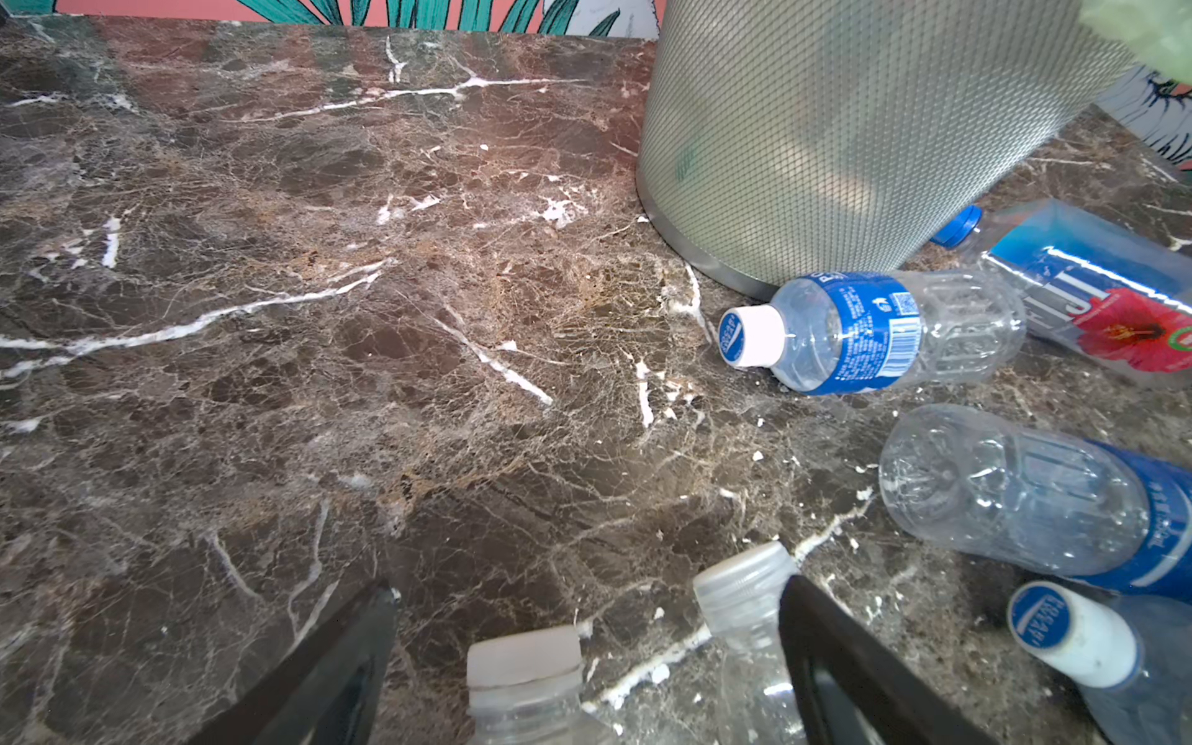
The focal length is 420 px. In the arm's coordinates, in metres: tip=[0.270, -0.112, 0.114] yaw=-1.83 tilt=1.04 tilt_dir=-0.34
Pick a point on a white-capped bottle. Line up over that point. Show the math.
White-capped bottle: at (523, 663)
Going straight down, the gripper lands at: (547, 624)
Offset right in the image ≈ -0.010 m
Offset up in the image ≈ -0.012 m
Image right, in the arm's axes = (cos(yaw), sin(yaw)) = (cos(-1.83), sin(-1.83)) = (-0.256, -0.967)
Image up, in the arm's axes = (-sin(yaw), cos(yaw)) = (0.967, -0.256)
Move = offset right · image right + offset up · image up = -0.010 · (-0.256, -0.967) + (-0.012) · (0.967, -0.256) = (-0.009, 0.013) m
New position = tip + move = (0.270, -0.112) + (-0.009, 0.013) = (0.261, -0.099) m
Distance to move = √((-0.009)² + 0.013²) = 0.016 m
Lined up to begin with (within 0.02 m)? 0.016 < 0.02, so yes
